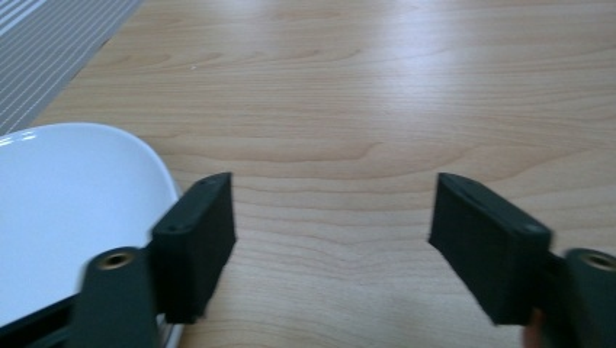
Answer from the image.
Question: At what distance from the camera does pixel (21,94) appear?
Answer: Approx. 0.274 metres

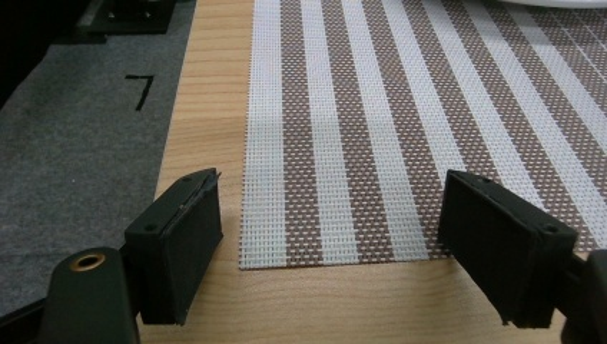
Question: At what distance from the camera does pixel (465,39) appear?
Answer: Approx. 0.155 metres

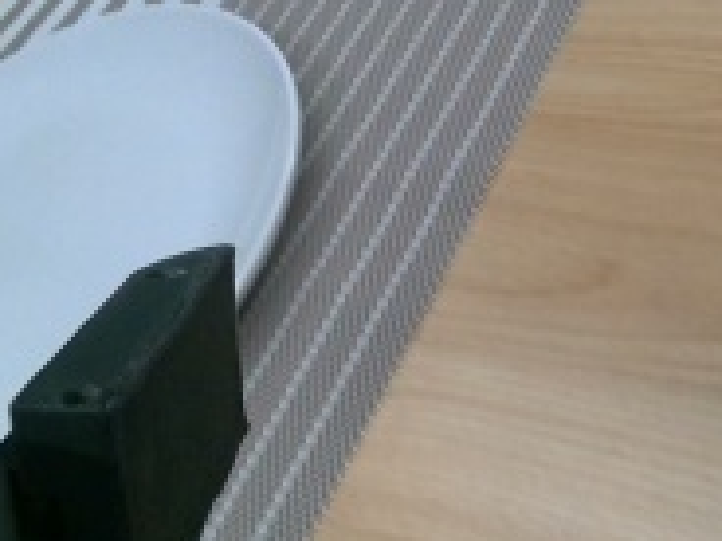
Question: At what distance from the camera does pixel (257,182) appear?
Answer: Approx. 0.261 metres

